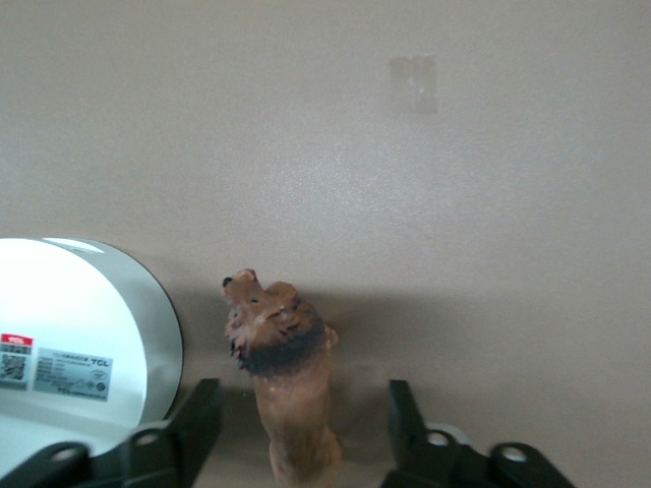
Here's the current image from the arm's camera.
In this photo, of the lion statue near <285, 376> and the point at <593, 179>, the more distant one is the point at <593, 179>.
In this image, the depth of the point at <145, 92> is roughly 7.8 inches.
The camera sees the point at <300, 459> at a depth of 5.8 inches.
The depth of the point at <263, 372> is 4.9 inches.
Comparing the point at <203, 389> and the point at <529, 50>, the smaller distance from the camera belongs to the point at <203, 389>.
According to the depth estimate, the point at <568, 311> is 7.5 inches from the camera.
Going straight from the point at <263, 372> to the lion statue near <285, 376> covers 0.3 inches.
